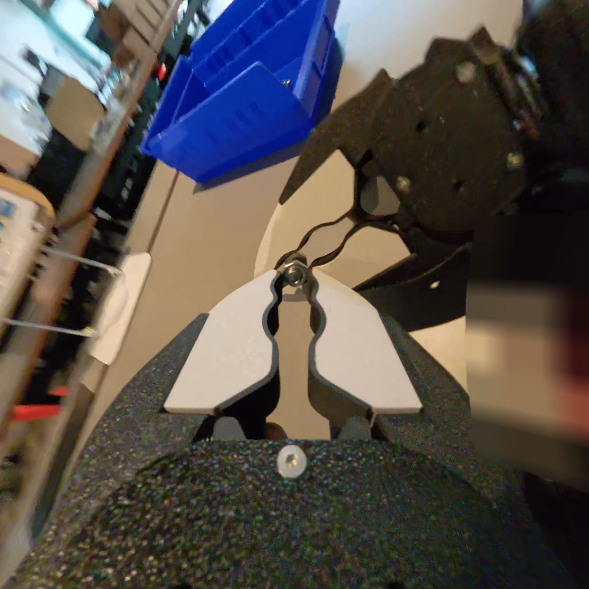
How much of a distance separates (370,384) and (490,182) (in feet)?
0.34

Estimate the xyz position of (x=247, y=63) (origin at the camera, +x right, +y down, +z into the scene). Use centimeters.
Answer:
(-8.2, -39.8, 42.6)

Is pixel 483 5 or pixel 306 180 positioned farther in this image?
pixel 483 5

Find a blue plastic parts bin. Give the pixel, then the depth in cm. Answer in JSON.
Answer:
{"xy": [242, 105], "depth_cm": 29.0}

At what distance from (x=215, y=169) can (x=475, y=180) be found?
0.42 metres

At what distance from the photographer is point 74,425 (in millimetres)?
472

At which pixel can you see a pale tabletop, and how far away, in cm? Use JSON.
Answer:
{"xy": [203, 255], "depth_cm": 39.0}

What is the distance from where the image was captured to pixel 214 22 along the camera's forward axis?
389 millimetres

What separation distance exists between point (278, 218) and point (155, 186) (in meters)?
0.65

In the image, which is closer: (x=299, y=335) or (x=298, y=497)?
(x=298, y=497)

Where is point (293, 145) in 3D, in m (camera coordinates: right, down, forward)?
(-0.001, -0.206, 0.341)

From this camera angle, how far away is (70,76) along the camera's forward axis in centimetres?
142.9

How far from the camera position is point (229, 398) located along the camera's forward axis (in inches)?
2.59

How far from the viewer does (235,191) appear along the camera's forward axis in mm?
395

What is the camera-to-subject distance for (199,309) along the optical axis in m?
0.35

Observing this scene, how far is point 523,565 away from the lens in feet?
0.13

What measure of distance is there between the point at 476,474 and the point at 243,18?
0.57m

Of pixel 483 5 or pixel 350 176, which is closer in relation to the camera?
pixel 350 176

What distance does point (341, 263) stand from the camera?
0.14 m
